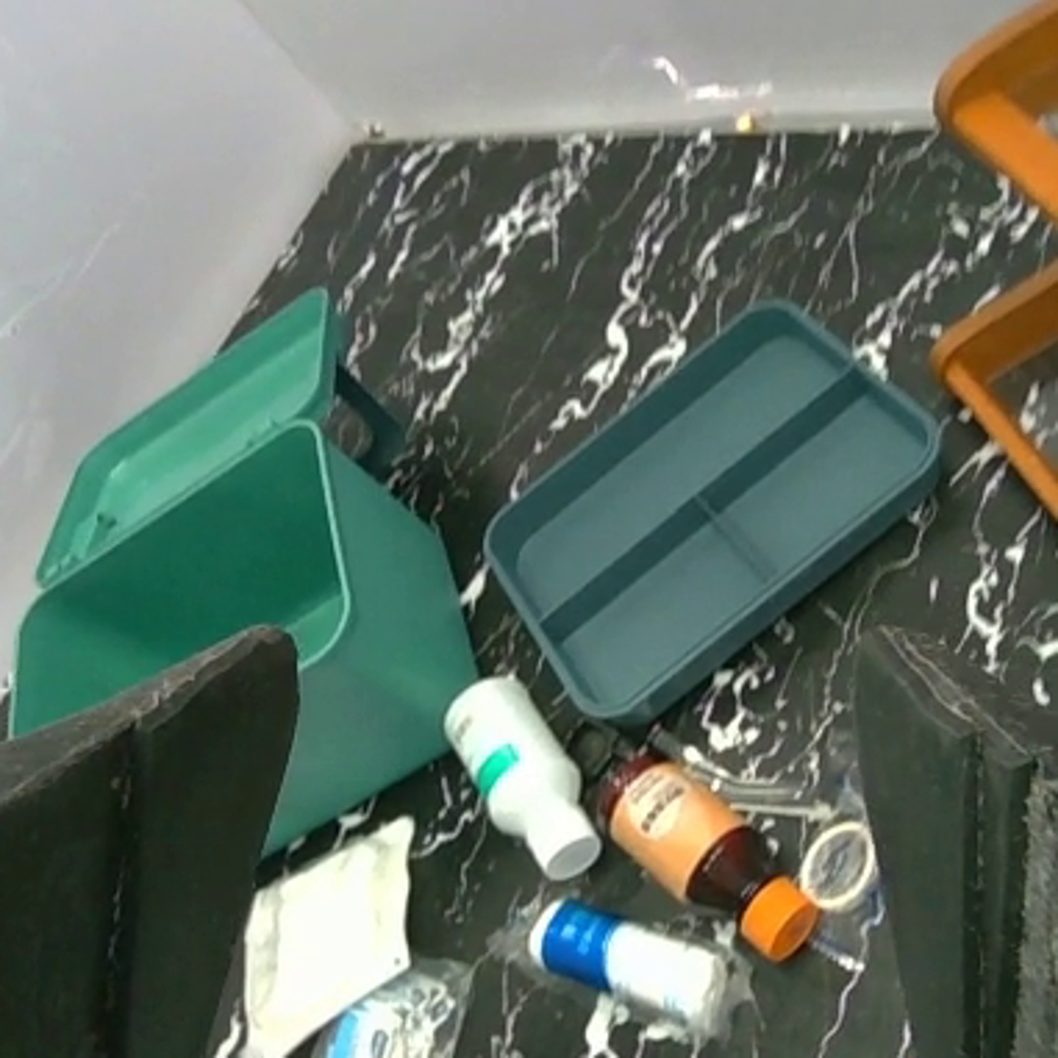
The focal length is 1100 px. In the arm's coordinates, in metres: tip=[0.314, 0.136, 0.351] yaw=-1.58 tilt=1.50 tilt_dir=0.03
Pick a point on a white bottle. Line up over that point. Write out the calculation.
White bottle: pixel (523, 773)
Spot straight below the gripper: (1029, 1030)
Error right in the image: about -0.193 m
Error up in the image: about 0.120 m
Image right, in the arm's axes = (cos(yaw), sin(yaw)) = (cos(-1.58), sin(-1.58)) = (-0.009, -1.000)
Image up, in the arm's axes = (-sin(yaw), cos(yaw)) = (1.000, -0.009)
Move = error right * image right + error up * image up = -0.193 * (-0.009, -1.000) + 0.120 * (1.000, -0.009) = (0.122, 0.192) m
Goal = tip + move = (0.314, 0.136) + (0.122, 0.192) = (0.436, 0.328) m
Length of the move = sqrt(0.122^2 + 0.192^2) = 0.227 m
Lined up to begin with (within 0.02 m)? 0.227 >= 0.02, so no
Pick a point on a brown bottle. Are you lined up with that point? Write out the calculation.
Brown bottle: pixel (670, 823)
Spot straight below the gripper: (1029, 1030)
Error right in the image: about -0.121 m
Error up in the image: about 0.085 m
Image right, in the arm's axes = (cos(yaw), sin(yaw)) = (cos(-1.58), sin(-1.58)) = (-0.009, -1.000)
Image up, in the arm's axes = (-sin(yaw), cos(yaw)) = (1.000, -0.009)
Move = error right * image right + error up * image up = -0.121 * (-0.009, -1.000) + 0.085 * (1.000, -0.009) = (0.086, 0.120) m
Goal = tip + move = (0.314, 0.136) + (0.086, 0.120) = (0.400, 0.256) m
Length of the move = sqrt(0.086^2 + 0.120^2) = 0.148 m
Lined up (within 0.02 m)? 0.148 >= 0.02, so no
